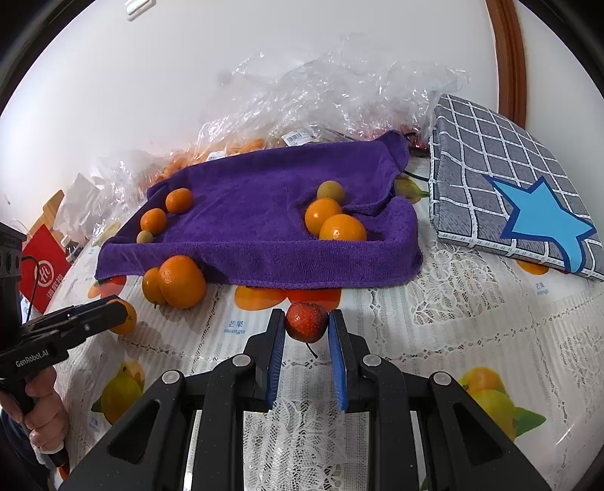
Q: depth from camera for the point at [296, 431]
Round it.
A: 10 cm
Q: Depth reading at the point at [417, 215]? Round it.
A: 21 cm
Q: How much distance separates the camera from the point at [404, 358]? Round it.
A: 12 cm
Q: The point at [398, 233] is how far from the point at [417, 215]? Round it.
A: 9 cm
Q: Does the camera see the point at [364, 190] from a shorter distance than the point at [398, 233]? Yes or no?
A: no
